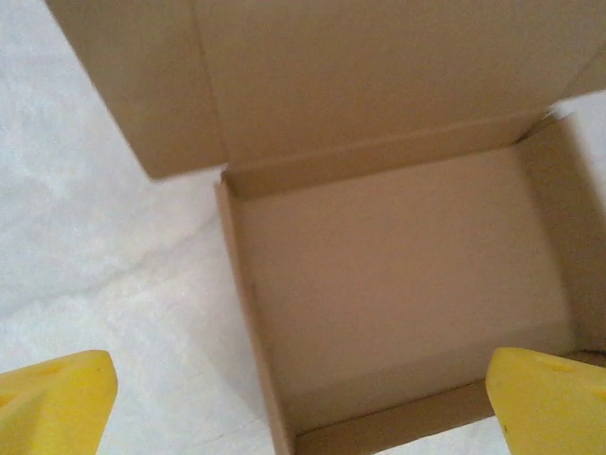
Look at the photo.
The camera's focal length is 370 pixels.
In this picture, how far from the camera is pixel (209,261)?
217 mm.

In this picture, how far from the camera is pixel (29,73)?
228 mm.

In this picture, how far from the camera is pixel (306,94)?
153 mm.

